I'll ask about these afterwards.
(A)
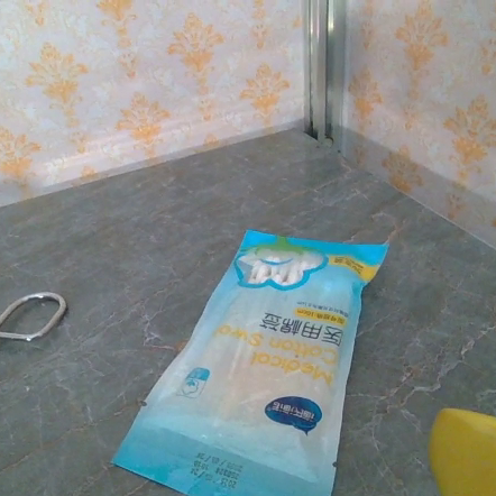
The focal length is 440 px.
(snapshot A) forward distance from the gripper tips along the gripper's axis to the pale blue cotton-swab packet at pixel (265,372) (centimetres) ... 9.8
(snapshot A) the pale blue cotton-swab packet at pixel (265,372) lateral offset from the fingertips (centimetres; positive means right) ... 2.7
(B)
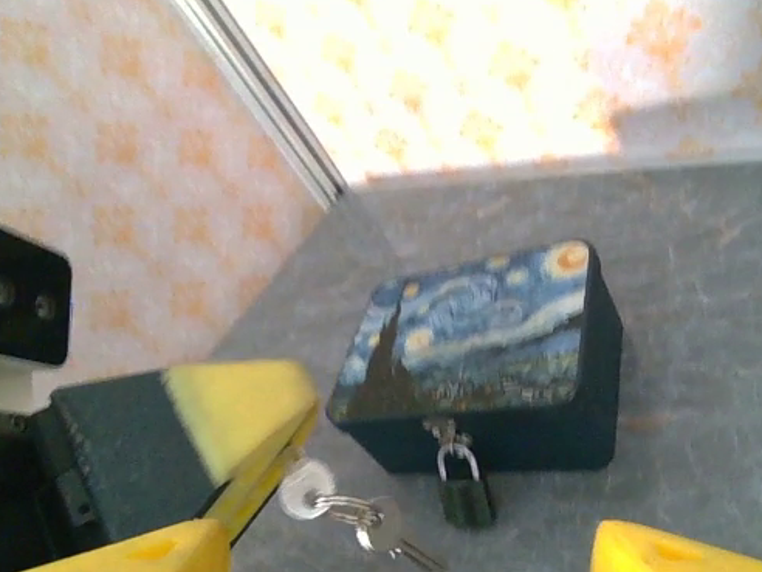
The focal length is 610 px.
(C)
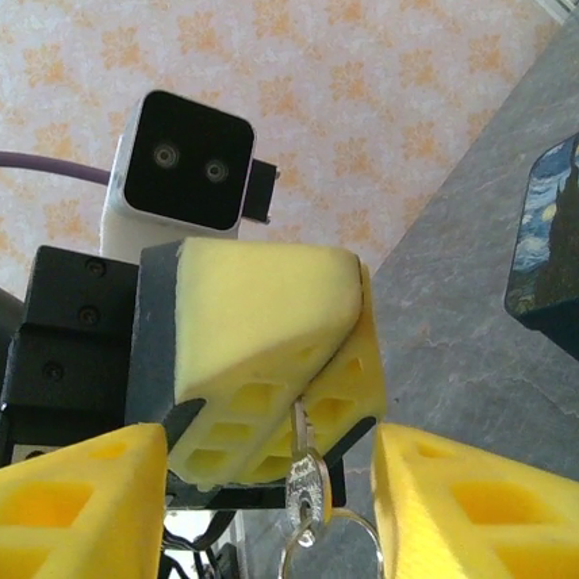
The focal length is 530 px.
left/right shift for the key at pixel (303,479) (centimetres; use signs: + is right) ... 0.6
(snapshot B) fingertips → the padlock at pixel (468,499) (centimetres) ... 28.8
